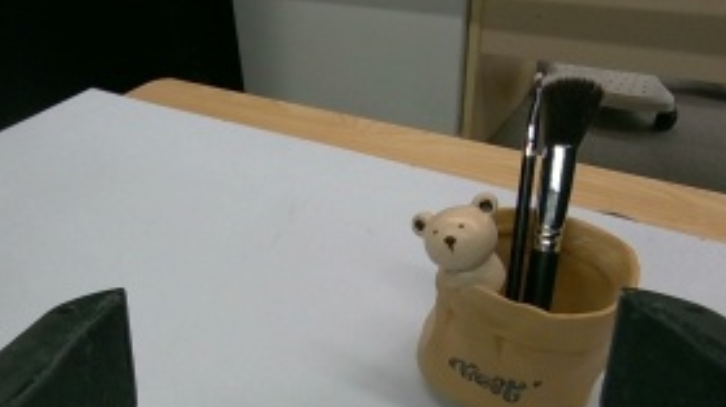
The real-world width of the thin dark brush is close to two centimetres.
